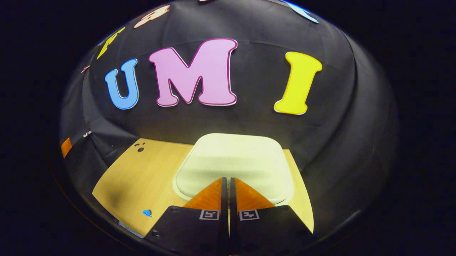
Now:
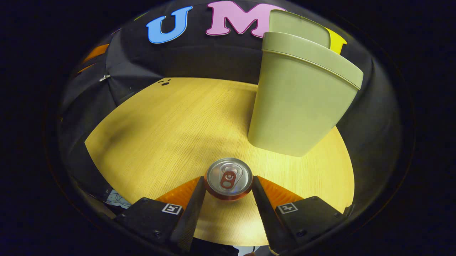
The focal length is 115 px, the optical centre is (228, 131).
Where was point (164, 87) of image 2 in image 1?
[141, 153]
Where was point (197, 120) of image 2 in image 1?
[169, 200]
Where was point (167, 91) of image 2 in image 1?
[145, 158]
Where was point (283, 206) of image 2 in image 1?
on the gripper
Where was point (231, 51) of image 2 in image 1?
[186, 121]
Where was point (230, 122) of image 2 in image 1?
hidden
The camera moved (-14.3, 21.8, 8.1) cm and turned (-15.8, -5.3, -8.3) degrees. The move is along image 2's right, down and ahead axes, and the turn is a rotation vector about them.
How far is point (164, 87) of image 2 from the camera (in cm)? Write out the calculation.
Same point in image 1: (141, 153)
Lens distortion: too large to triangulate
Depth by eye ≈ 55.2 cm
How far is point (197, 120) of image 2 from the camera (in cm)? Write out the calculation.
Same point in image 1: (169, 200)
Lens distortion: too large to triangulate
Depth by eye ≈ 34.7 cm
